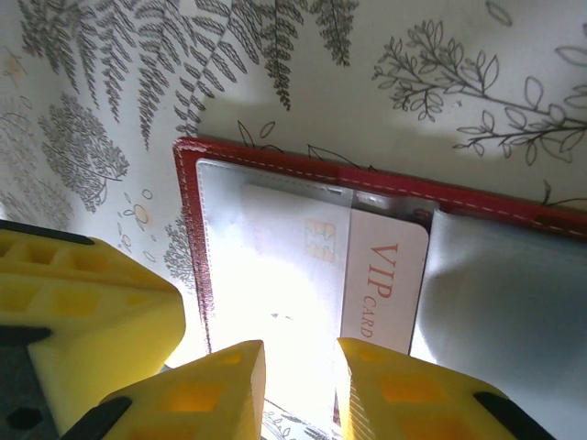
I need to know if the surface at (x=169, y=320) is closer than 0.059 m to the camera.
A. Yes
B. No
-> B
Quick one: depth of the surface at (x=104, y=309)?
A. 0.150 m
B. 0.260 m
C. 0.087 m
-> C
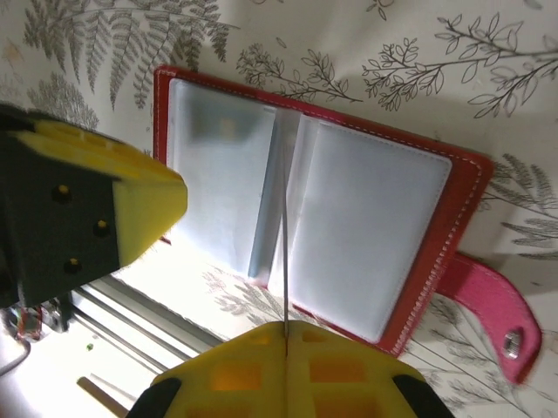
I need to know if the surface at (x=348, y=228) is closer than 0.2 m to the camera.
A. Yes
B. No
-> A
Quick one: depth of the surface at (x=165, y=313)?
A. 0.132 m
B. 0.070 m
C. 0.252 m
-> C
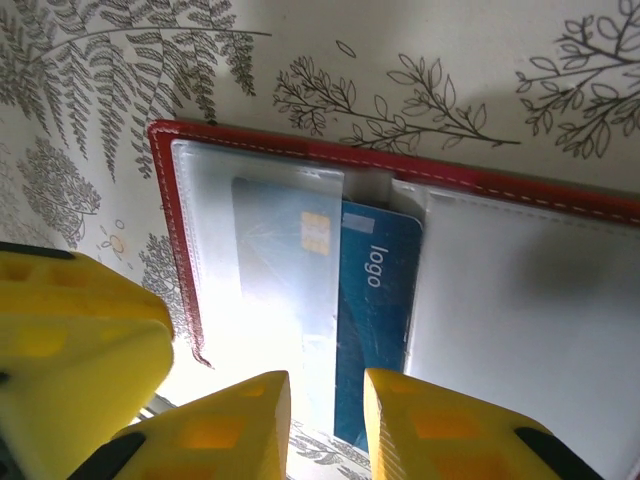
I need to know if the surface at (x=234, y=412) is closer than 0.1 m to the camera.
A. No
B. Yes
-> B
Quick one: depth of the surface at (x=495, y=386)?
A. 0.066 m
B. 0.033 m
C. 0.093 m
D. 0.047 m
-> C
